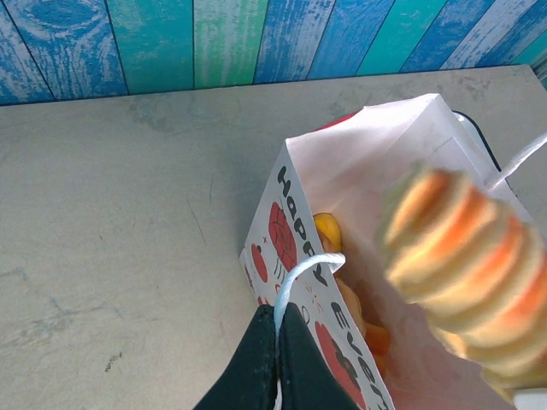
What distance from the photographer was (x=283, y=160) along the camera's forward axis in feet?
0.583

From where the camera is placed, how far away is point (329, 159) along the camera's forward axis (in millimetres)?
225

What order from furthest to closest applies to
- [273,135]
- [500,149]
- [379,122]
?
[500,149], [273,135], [379,122]

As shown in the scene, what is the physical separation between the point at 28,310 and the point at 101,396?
117mm

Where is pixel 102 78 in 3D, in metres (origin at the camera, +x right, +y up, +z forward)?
(-0.234, 0.173, 0.448)

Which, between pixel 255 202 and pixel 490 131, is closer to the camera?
pixel 255 202

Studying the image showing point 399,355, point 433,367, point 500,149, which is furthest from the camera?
point 500,149

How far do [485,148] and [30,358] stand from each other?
0.687m

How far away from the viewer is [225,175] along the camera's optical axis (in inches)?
17.67

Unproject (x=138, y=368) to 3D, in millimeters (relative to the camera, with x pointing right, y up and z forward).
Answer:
(-142, -169, 343)

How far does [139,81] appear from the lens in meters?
0.472

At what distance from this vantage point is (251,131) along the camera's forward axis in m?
0.485

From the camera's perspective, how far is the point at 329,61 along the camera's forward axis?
54.5 centimetres

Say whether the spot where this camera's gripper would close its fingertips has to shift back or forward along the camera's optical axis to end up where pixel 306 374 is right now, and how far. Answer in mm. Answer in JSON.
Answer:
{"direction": "back", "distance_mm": 38}

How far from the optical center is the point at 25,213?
377mm

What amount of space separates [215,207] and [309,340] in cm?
36.9

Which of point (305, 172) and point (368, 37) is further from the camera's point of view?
point (368, 37)

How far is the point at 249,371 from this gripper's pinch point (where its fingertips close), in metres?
0.037

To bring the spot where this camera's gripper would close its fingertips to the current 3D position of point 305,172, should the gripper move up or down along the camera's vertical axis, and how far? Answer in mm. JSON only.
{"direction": "up", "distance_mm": 56}

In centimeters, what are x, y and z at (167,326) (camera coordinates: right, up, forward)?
(-11.7, -13.3, 36.4)

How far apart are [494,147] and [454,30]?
0.213m

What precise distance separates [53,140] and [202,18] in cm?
24.3

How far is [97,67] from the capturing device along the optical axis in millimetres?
433

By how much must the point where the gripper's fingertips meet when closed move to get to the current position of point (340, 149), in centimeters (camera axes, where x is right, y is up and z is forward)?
(4.2, 6.9, 12.2)

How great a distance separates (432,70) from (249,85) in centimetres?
37.9

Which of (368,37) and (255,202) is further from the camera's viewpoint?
(368,37)

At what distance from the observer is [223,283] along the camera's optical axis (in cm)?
39.4
